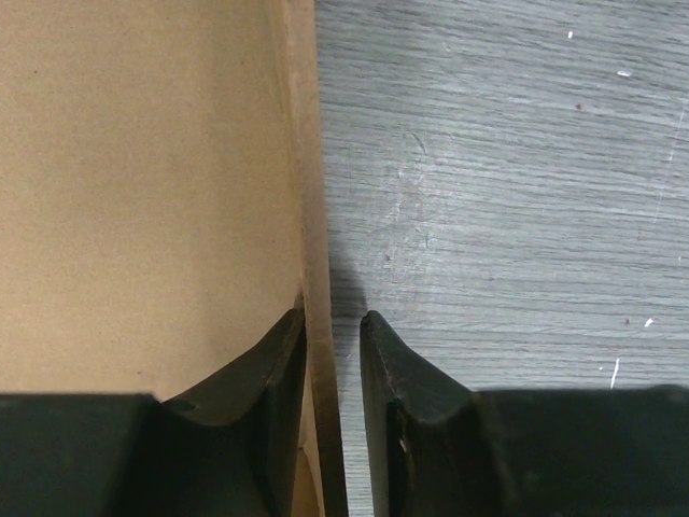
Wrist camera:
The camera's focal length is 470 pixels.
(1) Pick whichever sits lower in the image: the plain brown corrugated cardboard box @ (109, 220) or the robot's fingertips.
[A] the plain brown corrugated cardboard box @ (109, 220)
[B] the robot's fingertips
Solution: B
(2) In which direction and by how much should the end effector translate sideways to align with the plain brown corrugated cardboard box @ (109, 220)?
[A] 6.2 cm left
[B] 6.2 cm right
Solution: A
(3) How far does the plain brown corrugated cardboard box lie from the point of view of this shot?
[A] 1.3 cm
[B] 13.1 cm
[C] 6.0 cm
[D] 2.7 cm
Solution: B
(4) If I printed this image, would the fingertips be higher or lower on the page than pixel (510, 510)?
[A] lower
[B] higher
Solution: B
